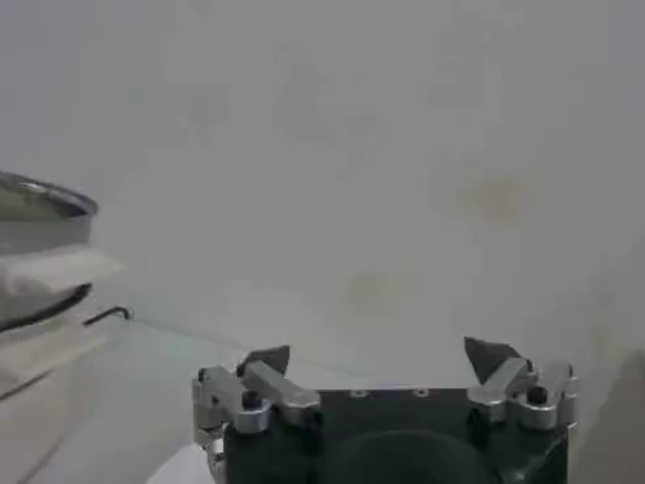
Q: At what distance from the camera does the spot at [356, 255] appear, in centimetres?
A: ~64.0 centimetres
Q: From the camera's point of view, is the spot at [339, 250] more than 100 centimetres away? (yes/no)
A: no
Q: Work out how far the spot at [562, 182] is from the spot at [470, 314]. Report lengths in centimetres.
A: ~23.3 centimetres
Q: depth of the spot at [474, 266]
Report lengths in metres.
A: ~0.617 metres
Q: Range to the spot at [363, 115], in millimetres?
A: ~613 millimetres
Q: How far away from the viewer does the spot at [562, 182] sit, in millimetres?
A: ~584 millimetres
